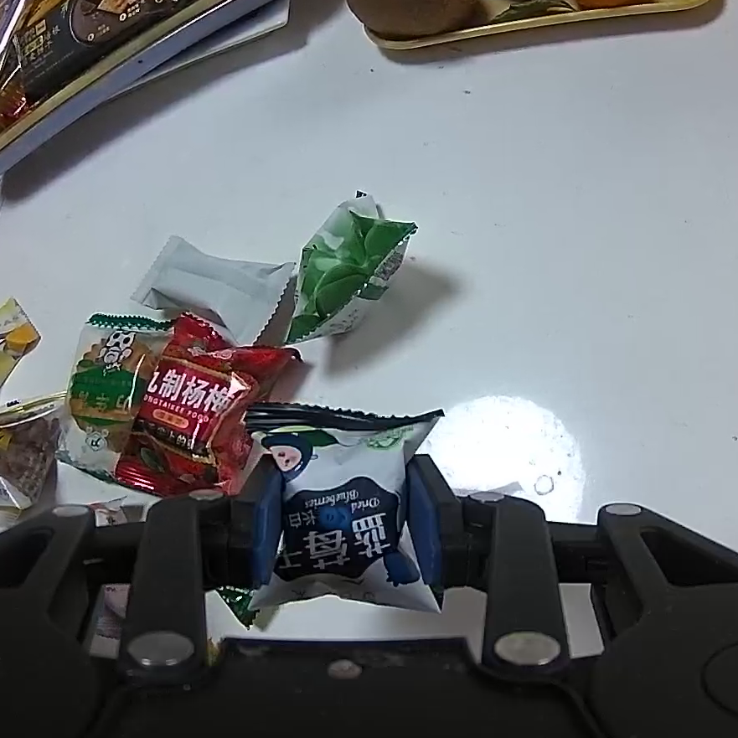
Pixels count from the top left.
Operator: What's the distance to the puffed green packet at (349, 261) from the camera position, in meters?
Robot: 0.231 m or so.
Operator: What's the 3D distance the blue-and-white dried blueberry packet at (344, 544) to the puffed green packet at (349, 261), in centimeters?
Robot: I'd say 13.0 cm.
